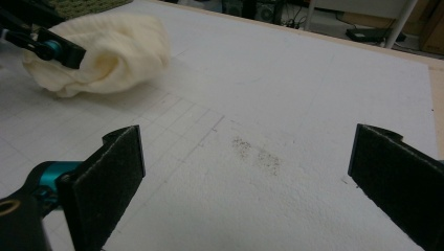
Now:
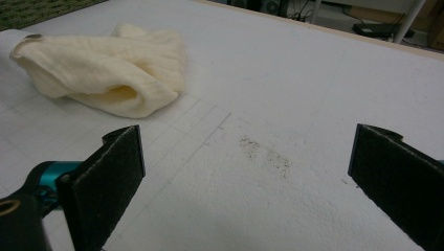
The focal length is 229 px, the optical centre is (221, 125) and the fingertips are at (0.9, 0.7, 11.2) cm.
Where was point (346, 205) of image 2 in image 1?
[332, 199]
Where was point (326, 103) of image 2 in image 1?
[314, 104]
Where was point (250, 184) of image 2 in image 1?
[242, 182]
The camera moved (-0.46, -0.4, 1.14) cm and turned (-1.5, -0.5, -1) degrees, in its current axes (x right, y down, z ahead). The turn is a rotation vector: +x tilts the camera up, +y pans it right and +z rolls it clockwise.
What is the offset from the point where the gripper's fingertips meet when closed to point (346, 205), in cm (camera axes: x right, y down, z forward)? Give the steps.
Match in image 1: (332, 199)
Lens distortion: small
Without the rotation = (332, 199) rotated by (1.5, 0.5, 1) degrees = (332, 195)
Parallax in x = 332 - 346 = -14 px
Pixels from centre = 332 - 221 = 111 px
Depth = (focal length · move right - pixels from centre · move ahead) / parallax = (229 · (-0.46) - 111 · 1.14) / (-14) = (-105.34 - 126.54) / (-14) = -231.88 / (-14) = 16.6 cm
Right of the camera = (x - centre x) · depth / focal length = (346 - 221) · 16.6 / 229 = 9.1 cm
Down from the camera = (y - centre y) · depth / focal length = (205 - 125) · 16.6 / 229 = 5.8 cm
From the fingertips = (right, down, depth) - fingertips = (9.1, 5.8, 16.6) - (0.9, 0.7, 11.2) = (8.2, 5.1, 5.4) cm
Would closing now pinch that exact spot? no
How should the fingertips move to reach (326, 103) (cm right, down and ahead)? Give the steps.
Match in image 1: (314, 104)
Lens distortion: small
Without the rotation = (314, 104) rotated by (1.5, 0.5, 1) degrees = (317, 100)
Parallax in x = 317 - 326 = -9 px, too small to triangulate
Depth ≈ 24.8 cm
Right of the camera = (x - centre x) · depth / focal length = (326 - 221) · 24.8 / 229 = 11.4 cm
Down from the camera = (y - centre y) · depth / focal length = (103 - 125) · 24.8 / 229 = -2.4 cm
From the fingertips = (right, down, depth) - fingertips = (11.4, -2.4, 24.8) - (0.9, 0.7, 11.2) = (10.5, -3.1, 13.6) cm
Would closing now pinch that exact spot? no
